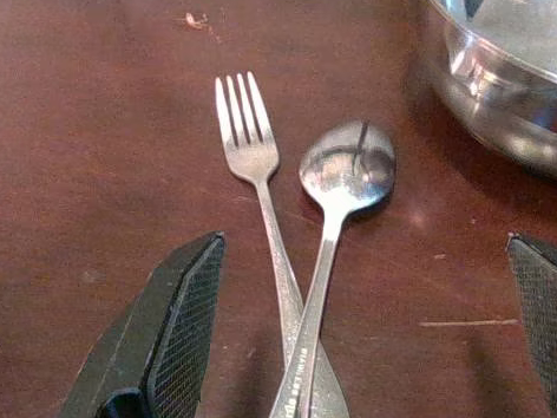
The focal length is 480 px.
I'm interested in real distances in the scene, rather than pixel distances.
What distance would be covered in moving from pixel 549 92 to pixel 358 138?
77 millimetres

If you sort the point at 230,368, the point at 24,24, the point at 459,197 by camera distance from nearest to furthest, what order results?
the point at 230,368
the point at 459,197
the point at 24,24

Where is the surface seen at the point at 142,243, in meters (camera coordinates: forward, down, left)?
(0.181, 0.013, 0.050)

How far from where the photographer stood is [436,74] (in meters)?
0.184

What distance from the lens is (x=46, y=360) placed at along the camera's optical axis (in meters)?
0.158

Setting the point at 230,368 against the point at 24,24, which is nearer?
the point at 230,368

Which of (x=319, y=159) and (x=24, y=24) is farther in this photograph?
(x=24, y=24)

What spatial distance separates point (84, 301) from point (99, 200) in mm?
43

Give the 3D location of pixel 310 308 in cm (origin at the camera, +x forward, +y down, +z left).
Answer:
(15.5, 3.2, -1.1)

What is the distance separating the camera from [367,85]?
0.224 m

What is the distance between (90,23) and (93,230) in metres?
0.150

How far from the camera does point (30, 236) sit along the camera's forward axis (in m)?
0.188

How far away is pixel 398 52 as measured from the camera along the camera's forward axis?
9.41 inches

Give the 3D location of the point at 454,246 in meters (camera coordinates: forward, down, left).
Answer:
(0.169, 0.013, -0.063)

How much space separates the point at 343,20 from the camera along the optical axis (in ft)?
0.850

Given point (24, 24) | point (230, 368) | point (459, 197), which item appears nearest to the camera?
point (230, 368)

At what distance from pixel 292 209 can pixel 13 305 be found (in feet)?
0.332

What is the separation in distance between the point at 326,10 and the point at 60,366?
0.217m

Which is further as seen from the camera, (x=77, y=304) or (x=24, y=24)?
(x=24, y=24)

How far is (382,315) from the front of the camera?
0.513ft

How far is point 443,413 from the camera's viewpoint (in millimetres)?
137

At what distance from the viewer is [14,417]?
0.149 metres

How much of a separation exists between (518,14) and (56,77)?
0.227 meters
